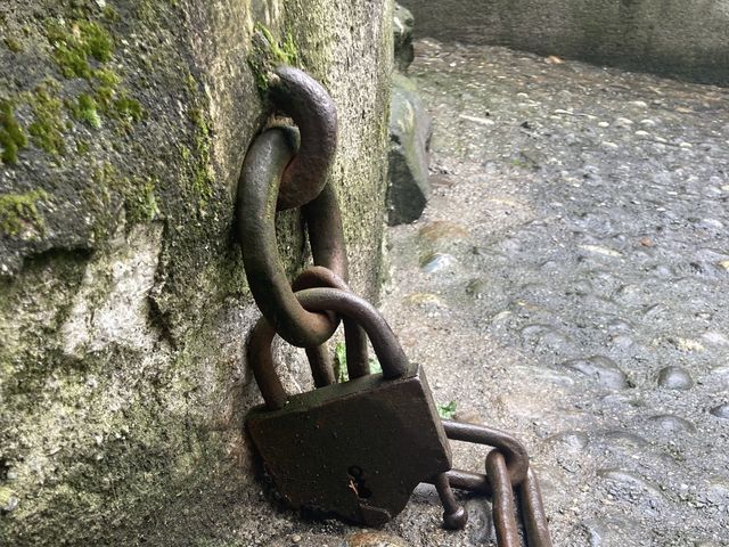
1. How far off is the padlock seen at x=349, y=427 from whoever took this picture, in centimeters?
I'd say 48.8 cm.
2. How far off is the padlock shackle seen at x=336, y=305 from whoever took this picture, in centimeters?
I'd say 45.9 cm.
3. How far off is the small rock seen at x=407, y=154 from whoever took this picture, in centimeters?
I'd say 101.3 cm.
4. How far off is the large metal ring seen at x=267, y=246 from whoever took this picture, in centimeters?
I'd say 44.6 cm.
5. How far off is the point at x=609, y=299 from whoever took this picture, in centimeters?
I'd say 87.9 cm.
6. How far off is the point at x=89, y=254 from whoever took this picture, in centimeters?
I'd say 40.3 cm.
